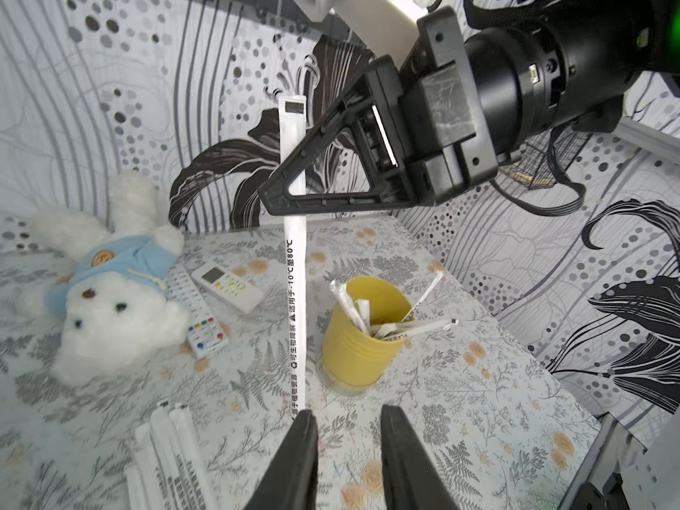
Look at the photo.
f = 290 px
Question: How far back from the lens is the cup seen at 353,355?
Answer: Around 0.374 metres

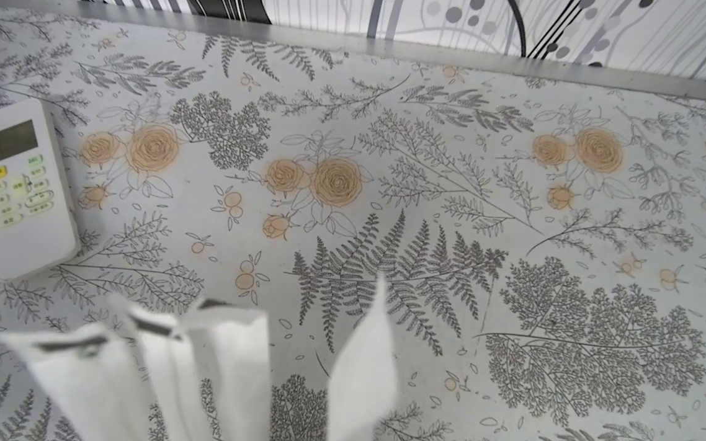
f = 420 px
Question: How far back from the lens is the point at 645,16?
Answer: Around 0.349 metres

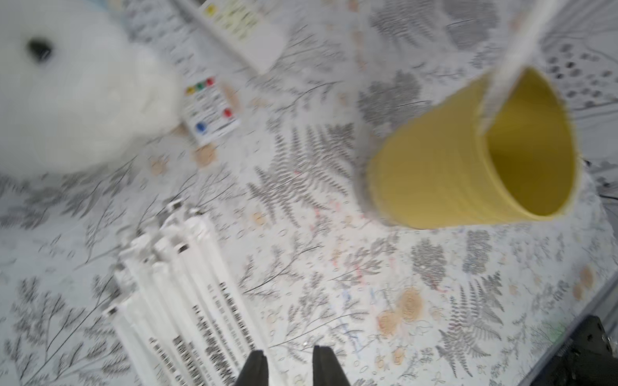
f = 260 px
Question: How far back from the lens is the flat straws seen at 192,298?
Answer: Around 0.222 metres

